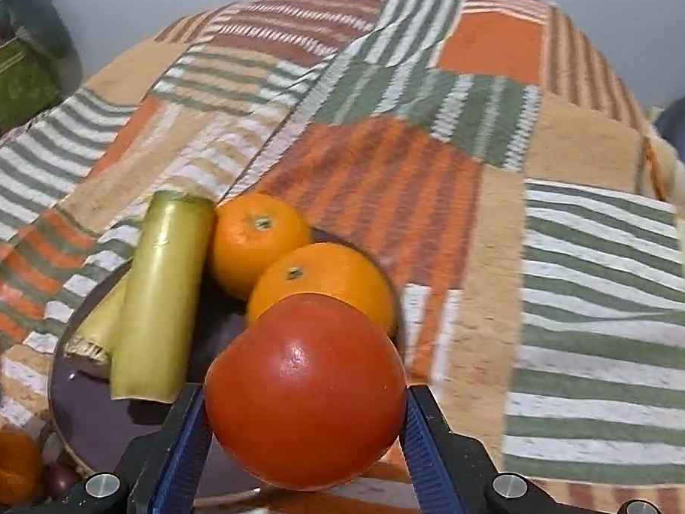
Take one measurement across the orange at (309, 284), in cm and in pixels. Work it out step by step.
True size ≈ 5.9 cm
Opposite edges: (258, 280), (390, 291)
Apparent size = √((390 - 258)² + (291 - 280)²) = 132 px
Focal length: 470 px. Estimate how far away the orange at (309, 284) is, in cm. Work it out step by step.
Distance from the camera = focal length × true size / apparent size = 470 × 5.9 / 132 = 21.0 cm
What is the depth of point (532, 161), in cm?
36.9
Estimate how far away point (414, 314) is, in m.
0.238
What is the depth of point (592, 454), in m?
0.176
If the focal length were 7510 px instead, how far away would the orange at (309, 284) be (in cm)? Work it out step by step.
Distance from the camera = focal length × true size / apparent size = 7510 × 5.9 / 132 = 335.7 cm
